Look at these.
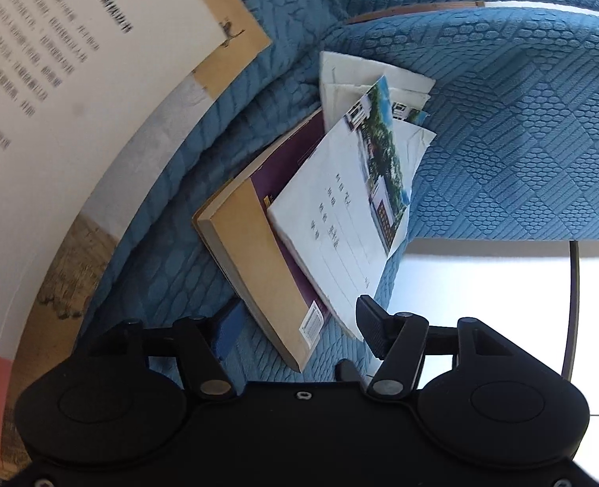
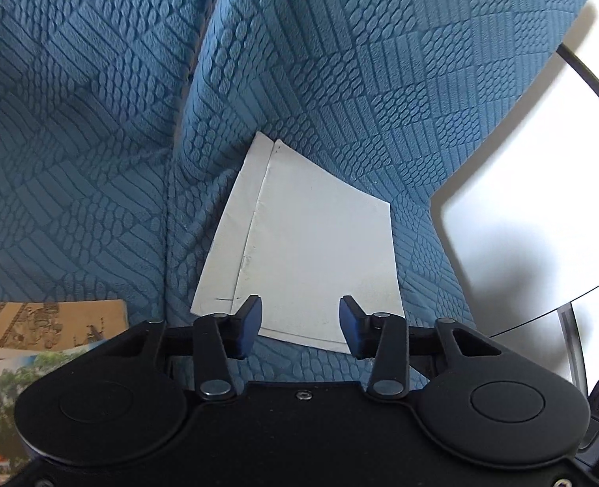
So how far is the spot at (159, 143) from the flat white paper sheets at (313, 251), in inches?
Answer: 7.2 inches
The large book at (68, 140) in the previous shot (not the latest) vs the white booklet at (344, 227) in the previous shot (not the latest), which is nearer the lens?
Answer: the large book
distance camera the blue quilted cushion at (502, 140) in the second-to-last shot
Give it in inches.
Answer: 10.8 inches
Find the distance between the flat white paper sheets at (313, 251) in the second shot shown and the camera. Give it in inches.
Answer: 10.9 inches
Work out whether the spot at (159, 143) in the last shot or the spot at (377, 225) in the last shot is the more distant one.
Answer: the spot at (377, 225) in the last shot
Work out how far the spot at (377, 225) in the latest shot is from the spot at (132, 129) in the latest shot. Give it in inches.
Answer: 11.3 inches
